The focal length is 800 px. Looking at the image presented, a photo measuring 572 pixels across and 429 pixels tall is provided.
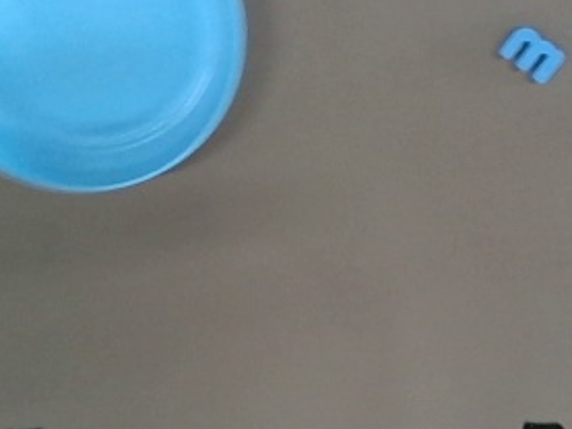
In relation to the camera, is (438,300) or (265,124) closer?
(265,124)

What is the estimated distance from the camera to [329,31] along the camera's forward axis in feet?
1.595

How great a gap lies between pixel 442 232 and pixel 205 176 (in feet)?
0.533

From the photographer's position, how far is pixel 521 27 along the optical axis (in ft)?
1.579

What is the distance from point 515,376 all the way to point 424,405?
0.226ft

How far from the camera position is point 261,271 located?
1.809 feet

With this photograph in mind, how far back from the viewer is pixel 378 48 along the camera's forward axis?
49.0cm

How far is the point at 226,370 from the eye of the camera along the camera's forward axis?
0.582m

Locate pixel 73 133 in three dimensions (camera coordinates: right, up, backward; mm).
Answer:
(-133, 52, -509)

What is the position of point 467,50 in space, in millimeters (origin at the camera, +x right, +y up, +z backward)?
(114, 103, -489)

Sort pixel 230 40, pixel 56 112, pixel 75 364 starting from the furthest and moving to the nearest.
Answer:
pixel 75 364 → pixel 56 112 → pixel 230 40

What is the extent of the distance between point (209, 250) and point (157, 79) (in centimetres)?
12.2

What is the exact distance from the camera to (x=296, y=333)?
56.9 centimetres

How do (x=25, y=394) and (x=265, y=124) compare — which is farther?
(x=25, y=394)

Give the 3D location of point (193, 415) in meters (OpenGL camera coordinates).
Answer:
(-0.066, -0.144, -0.598)

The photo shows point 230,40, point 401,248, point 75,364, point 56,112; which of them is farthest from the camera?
point 75,364

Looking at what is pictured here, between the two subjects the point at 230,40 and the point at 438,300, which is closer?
the point at 230,40

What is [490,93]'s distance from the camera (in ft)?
1.638

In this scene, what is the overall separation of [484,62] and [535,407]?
26.4cm

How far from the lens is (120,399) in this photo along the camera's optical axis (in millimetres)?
593

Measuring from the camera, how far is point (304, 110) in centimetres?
50.6

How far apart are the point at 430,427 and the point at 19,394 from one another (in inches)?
11.66

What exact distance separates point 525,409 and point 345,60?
0.293 metres
